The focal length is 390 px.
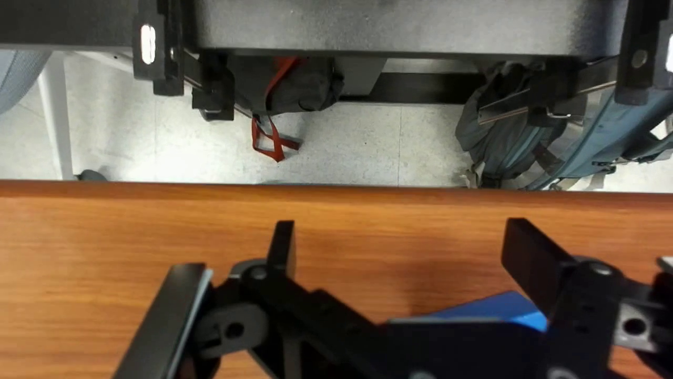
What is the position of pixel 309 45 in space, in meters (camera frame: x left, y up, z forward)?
(0.016, 0.088, 0.235)

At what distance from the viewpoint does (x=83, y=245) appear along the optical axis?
8.48 inches

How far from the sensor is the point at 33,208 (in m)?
0.215

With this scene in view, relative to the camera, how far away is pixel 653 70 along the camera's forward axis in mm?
192

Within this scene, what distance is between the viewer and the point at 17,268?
0.713ft

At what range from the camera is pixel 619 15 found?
227mm

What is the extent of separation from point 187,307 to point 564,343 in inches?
3.30

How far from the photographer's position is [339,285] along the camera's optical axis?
21.4 centimetres

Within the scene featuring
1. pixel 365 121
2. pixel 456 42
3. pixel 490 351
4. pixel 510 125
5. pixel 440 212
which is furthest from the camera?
pixel 365 121

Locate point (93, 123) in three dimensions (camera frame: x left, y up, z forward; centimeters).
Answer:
(63.1, 17.2, 100.3)

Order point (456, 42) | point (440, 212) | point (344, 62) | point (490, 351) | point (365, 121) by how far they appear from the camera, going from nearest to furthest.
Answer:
point (490, 351) → point (440, 212) → point (456, 42) → point (344, 62) → point (365, 121)

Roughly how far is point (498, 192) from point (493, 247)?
0.102 ft

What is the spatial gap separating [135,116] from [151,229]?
3.020 feet

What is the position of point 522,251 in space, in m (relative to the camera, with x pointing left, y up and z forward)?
(-0.069, -0.023, 0.143)

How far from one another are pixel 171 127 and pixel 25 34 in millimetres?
803

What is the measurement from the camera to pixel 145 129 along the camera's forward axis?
3.301 ft

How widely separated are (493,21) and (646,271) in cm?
16.4

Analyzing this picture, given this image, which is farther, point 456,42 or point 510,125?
point 510,125

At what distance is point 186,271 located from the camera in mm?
110

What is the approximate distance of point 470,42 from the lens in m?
0.232

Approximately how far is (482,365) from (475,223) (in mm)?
140

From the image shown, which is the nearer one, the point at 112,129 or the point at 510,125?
the point at 510,125

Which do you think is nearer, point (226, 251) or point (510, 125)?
point (226, 251)
